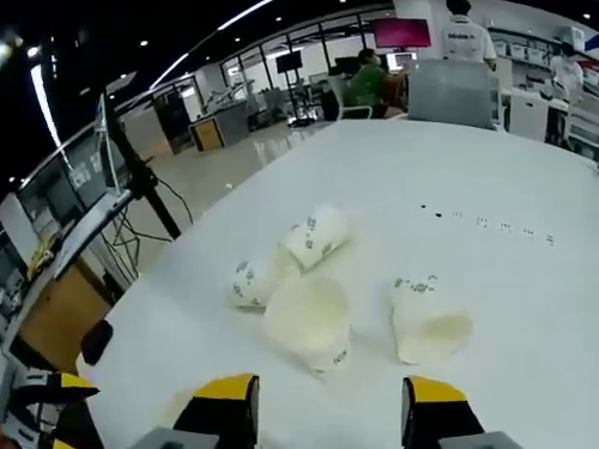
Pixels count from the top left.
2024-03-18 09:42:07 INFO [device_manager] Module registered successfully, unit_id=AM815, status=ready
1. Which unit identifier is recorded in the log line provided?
The recorded unit identifier is AM815.
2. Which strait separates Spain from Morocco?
The Strait of Gibraltar separates Spain from Morocco.
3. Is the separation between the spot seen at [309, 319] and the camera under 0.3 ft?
No
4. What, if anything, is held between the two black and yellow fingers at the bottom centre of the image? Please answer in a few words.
Nothing is held
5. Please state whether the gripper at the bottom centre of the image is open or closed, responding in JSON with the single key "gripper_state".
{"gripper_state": "open"}
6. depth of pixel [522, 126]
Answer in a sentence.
The estimated depth of pixel [522, 126] from the camera is 4.5 ft.
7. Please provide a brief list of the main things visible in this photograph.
Paper cups, white table, chairs, people, screens, gripper fingers
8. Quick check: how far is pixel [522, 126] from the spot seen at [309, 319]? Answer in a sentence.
From pixel [522, 126] to the spot seen at [309, 319] it is 7.9 ft.
